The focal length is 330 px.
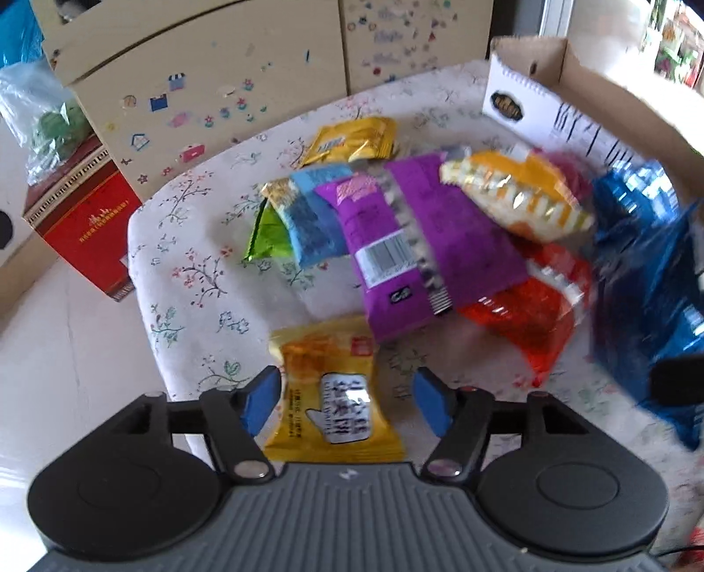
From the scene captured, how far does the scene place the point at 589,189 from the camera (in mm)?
198

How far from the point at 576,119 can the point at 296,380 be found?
0.294 metres

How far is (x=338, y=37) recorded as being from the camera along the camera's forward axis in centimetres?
26.5

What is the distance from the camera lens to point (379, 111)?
1.017ft

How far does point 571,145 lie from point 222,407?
31.9 cm

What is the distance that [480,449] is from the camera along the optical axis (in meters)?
0.065

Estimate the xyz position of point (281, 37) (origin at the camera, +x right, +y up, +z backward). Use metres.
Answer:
(-0.064, 0.247, -0.237)

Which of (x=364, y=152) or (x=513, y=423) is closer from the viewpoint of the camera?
(x=513, y=423)

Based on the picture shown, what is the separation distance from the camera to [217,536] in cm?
4.1

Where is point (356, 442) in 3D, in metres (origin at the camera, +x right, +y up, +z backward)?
(0.004, -0.063, -0.130)

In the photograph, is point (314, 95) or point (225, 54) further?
point (314, 95)

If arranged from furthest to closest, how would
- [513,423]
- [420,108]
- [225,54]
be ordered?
1. [420,108]
2. [225,54]
3. [513,423]

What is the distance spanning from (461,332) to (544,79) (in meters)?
0.369

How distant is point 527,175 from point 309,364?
0.141 metres

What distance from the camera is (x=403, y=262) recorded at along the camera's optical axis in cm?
16.1

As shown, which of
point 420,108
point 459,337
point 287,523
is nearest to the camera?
point 287,523

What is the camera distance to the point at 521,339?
0.153m

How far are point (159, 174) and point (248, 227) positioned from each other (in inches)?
5.73

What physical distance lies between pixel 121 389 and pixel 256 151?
0.481 meters

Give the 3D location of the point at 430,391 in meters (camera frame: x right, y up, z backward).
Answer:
(0.030, -0.034, -0.111)

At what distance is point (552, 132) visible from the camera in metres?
0.231

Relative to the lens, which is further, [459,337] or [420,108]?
[420,108]

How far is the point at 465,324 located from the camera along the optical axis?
18.4cm
